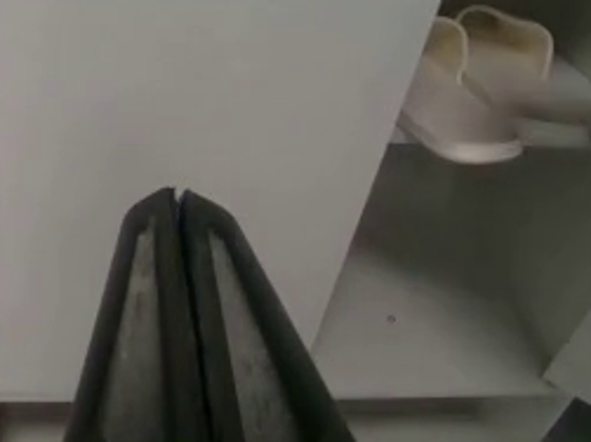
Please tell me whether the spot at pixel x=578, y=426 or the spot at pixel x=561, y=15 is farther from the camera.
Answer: the spot at pixel x=578, y=426
